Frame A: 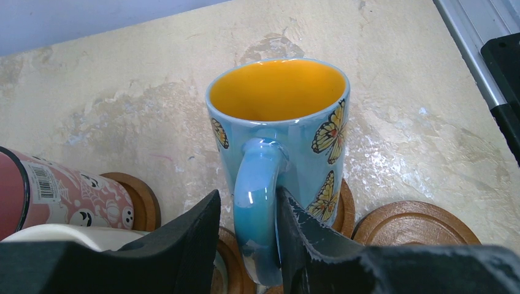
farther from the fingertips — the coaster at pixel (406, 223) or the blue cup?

The coaster

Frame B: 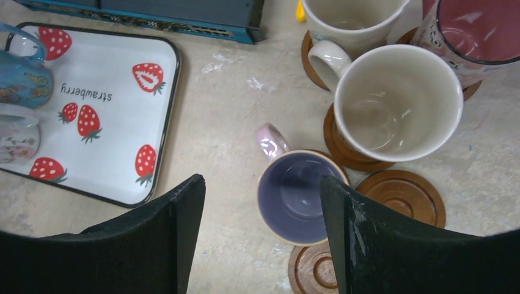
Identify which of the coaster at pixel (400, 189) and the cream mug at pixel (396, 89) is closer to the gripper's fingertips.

The cream mug

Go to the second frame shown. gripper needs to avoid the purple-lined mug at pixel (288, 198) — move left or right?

Left

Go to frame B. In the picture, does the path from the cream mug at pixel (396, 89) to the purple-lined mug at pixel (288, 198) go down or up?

Down

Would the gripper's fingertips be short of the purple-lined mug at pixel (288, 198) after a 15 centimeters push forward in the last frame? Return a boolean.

False

